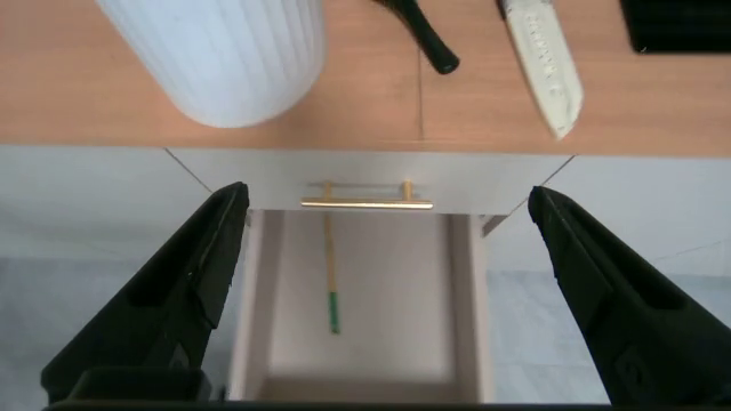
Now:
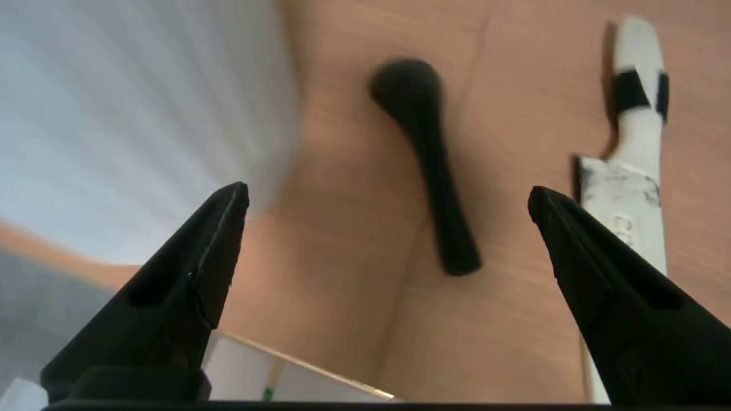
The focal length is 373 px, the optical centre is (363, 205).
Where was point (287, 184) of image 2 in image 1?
[324, 54]
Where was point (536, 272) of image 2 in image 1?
[491, 61]
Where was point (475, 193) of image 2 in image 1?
[441, 30]
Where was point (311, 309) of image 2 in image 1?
[367, 115]
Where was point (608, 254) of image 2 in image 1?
on the gripper
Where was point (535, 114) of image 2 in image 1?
out of view
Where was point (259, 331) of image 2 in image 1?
[341, 134]
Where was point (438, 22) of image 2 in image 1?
out of view
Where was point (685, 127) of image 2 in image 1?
out of view
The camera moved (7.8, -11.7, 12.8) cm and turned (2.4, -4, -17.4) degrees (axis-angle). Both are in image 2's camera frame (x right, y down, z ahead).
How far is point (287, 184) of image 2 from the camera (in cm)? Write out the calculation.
Same point in image 1: (324, 54)
Lens distortion: small
With the camera's turn undone = (324, 54) rotated by (-2.4, 4, 17.4) degrees = (394, 71)
Shift in y = 71 - 184 = -113 px
Pixels from centre = 71 - 205 = -134 px
Depth = (focal length * move down - pixels from centre * move ahead) / shift = (373 * (-11.7) - (-134) * 12.8) / (-113) = (-4364.1 - (-1715.2)) / (-113) = -2648.9 / (-113) = 23.4 cm
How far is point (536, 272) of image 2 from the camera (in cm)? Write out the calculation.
Same point in image 1: (491, 61)
Lens distortion: small
With the camera's turn undone = (491, 61) rotated by (-2.4, 4, 17.4) degrees = (555, 124)
Shift in y = 124 - 272 = -148 px
Pixels from centre = 124 - 205 = -81 px
Depth = (focal length * move down - pixels from centre * move ahead) / shift = (373 * (-11.7) - (-81) * 12.8) / (-148) = (-4364.1 - (-1036.8)) / (-148) = -3327.3 / (-148) = 22.5 cm
